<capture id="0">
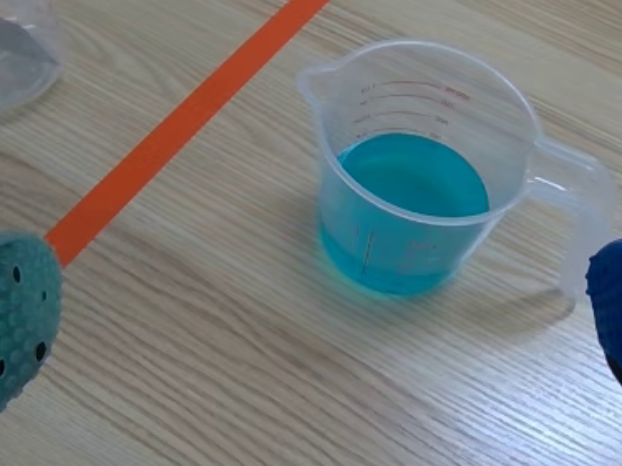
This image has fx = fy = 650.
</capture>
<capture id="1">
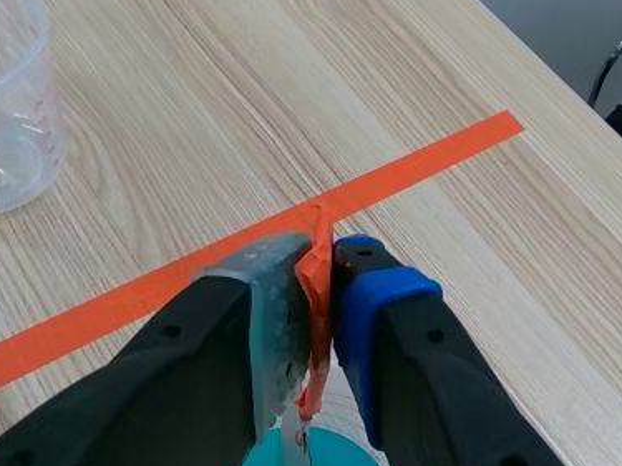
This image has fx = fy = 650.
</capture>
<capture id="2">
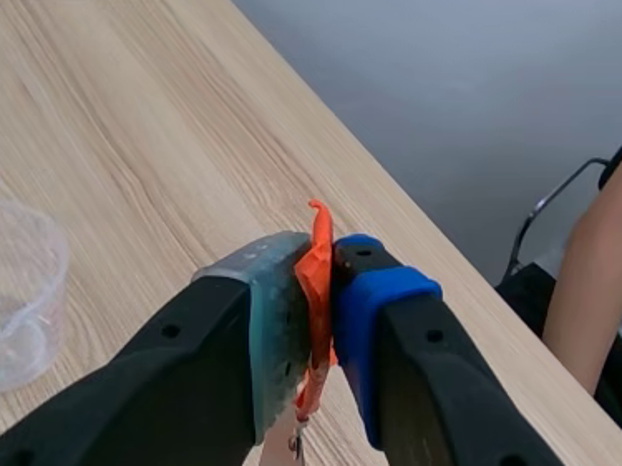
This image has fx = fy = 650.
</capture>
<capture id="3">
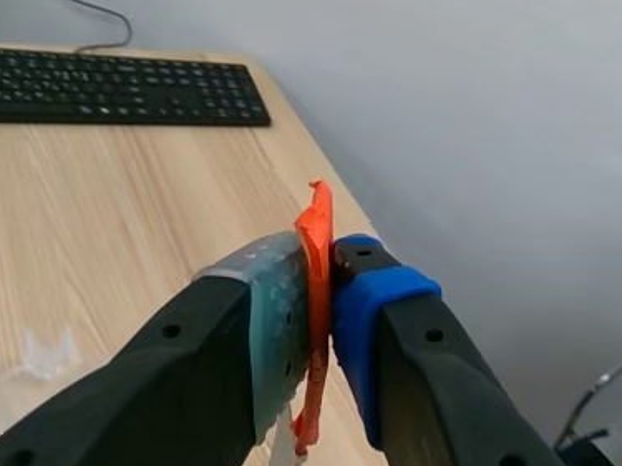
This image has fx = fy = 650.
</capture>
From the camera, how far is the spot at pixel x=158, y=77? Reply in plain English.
The camera is 30.6 inches from the spot at pixel x=158, y=77.
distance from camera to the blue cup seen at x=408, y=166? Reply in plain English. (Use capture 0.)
The camera is 12.6 inches from the blue cup seen at x=408, y=166.
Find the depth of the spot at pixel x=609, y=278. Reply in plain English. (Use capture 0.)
Looks like 4.0 inches.
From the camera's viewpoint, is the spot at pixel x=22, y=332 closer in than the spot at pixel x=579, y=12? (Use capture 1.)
yes
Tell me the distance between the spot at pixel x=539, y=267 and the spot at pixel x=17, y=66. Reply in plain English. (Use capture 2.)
Around 24.4 inches, point to point.
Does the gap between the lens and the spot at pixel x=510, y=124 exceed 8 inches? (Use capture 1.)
yes
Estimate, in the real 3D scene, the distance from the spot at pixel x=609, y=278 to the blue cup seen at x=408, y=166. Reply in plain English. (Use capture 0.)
Roughly 8.8 inches.
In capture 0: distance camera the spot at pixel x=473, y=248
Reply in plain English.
Its depth is about 10.6 inches.
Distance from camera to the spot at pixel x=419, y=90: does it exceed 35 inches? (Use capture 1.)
no
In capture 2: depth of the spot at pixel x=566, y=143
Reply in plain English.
38.6 inches or so.
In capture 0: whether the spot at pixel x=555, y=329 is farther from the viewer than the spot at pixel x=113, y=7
no
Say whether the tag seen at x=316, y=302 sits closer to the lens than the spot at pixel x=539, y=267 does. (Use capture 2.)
yes
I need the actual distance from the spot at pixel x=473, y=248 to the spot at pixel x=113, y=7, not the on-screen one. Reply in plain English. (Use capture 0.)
Estimated: 10.8 inches.
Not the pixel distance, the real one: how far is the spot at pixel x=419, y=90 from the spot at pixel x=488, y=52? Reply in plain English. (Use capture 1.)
About 2.9 inches.
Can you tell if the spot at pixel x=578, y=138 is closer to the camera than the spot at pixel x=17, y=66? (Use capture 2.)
no
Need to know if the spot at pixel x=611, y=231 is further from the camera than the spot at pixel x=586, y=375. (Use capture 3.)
no
